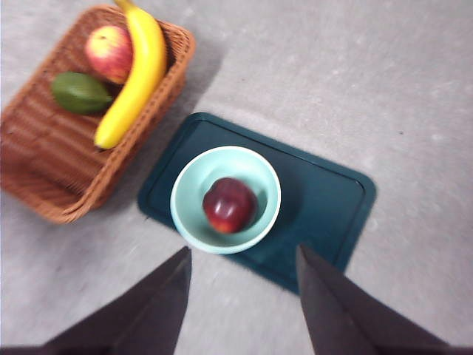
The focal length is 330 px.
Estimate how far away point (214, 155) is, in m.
0.391
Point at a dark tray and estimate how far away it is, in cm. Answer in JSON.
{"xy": [327, 199], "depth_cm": 40.1}
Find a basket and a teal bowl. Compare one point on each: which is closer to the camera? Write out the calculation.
Basket: at (55, 170), depth ≈ 45.8 cm
Teal bowl: at (240, 163), depth ≈ 39.9 cm
Comparison: 39.9 < 45.8
Closer to the camera: teal bowl
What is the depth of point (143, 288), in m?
0.090
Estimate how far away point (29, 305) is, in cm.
40.3
